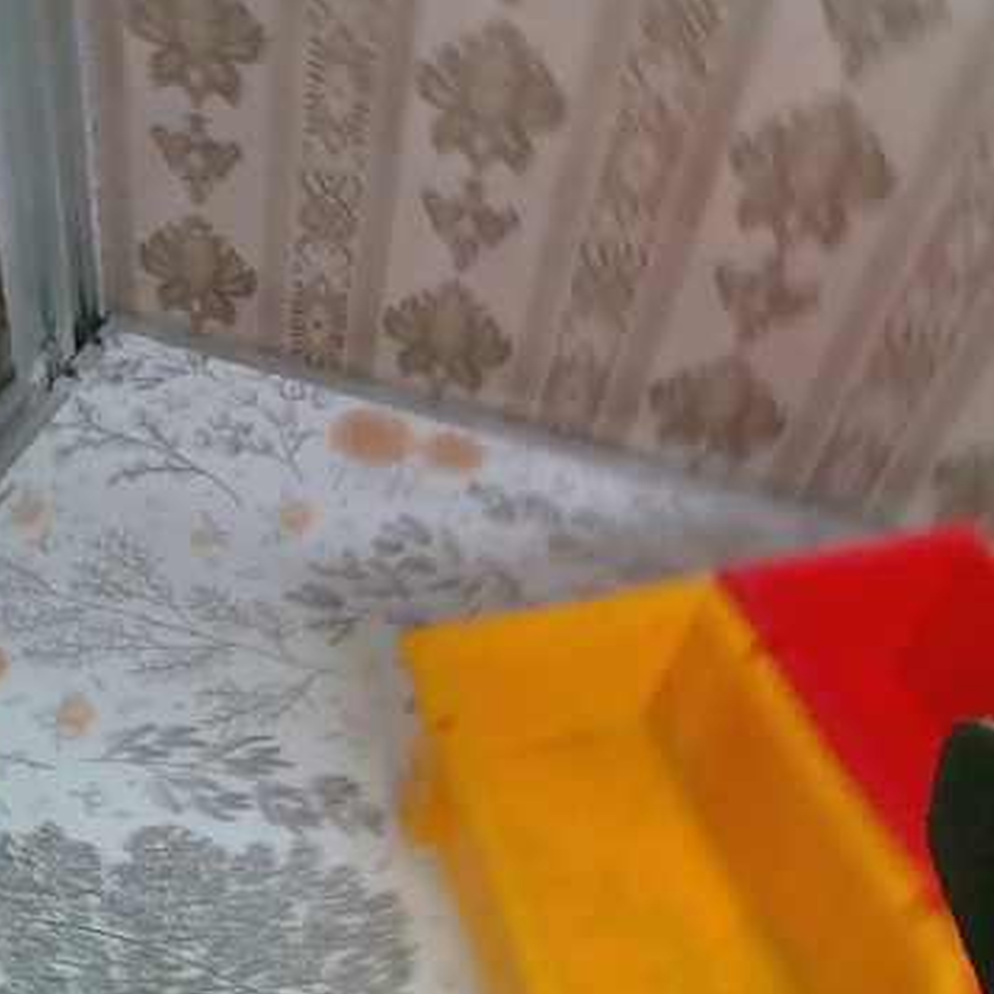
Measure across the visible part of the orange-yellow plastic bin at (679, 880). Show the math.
Physical span ≈ 14.8 cm
Edge pixels: (404, 814), (872, 814)
Span in pixels = 872 − 404 = 468 px
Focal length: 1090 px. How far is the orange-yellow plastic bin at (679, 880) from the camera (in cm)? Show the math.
Distance = focal length × physical span ÷ span in pixels = 1090 × 14.8 ÷ 468 = 34.5 cm
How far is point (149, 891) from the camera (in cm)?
36.3
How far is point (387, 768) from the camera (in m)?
0.406
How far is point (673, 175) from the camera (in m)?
0.478
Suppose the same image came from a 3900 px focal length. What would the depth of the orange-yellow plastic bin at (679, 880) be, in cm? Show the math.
Distance = focal length × physical span ÷ span in pixels = 3900 × 14.8 ÷ 468 = 123.3 cm
